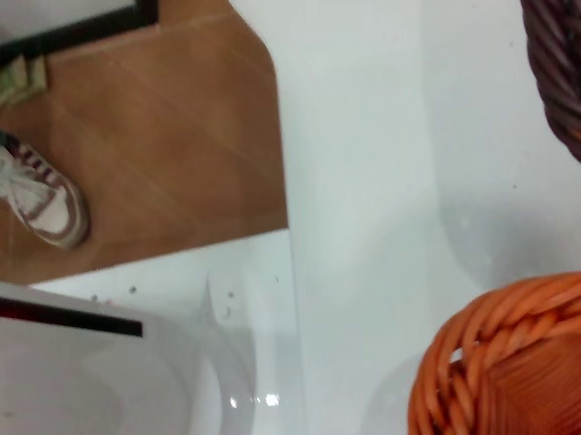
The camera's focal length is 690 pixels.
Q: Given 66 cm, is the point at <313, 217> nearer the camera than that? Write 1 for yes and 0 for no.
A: 1
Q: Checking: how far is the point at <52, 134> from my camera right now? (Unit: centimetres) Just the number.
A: 131.6
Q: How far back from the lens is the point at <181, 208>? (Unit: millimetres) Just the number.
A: 1181
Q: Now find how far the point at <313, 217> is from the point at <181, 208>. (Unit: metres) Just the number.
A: 0.928
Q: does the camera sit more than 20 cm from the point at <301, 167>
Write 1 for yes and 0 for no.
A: 1
